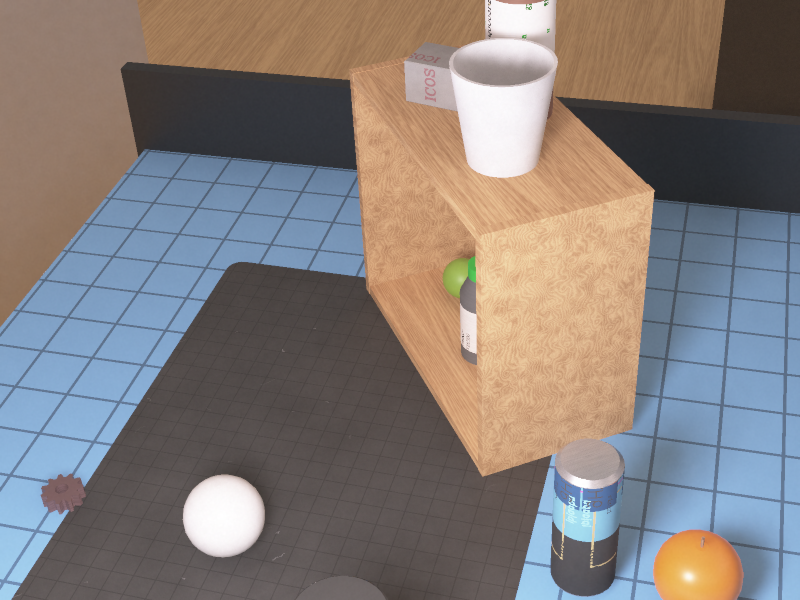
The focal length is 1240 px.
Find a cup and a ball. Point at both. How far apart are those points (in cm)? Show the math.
Cup: at (506, 110), depth: about 97.5 cm
Ball: at (223, 515), depth: about 101.4 cm
Offset across the image: about 39.8 cm
Depth offset = 101.4 - 97.5 = 3.9 cm
Distance = sqrt(offset across the image^2 + depth offset^2) = sqrt(39.8^2 + 3.9^2) = 40.0 cm
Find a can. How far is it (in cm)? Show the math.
Pixel: (586, 516)
Opposite edges: (552, 516), (619, 519)
Span in pixels = sqrt((619 - 552)^2 + (519 - 516)^2) = 67 px
Actual span: about 5.2 cm
Depth = focal length * actual span / span in pixels = 1240 * 5.2 / 67 = 96.2 cm
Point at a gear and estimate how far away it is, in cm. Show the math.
Pixel: (63, 493)
Opposite edges: (42, 499), (83, 487)
Span in pixels = sqrt((83 - 42)^2 + (499 - 487)^2) = 43 px
Actual span: about 3.7 cm
Depth = focal length * actual span / span in pixels = 1240 * 3.7 / 43 = 106.7 cm
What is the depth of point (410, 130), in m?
1.09
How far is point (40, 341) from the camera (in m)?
1.31
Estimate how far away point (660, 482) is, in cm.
110.3
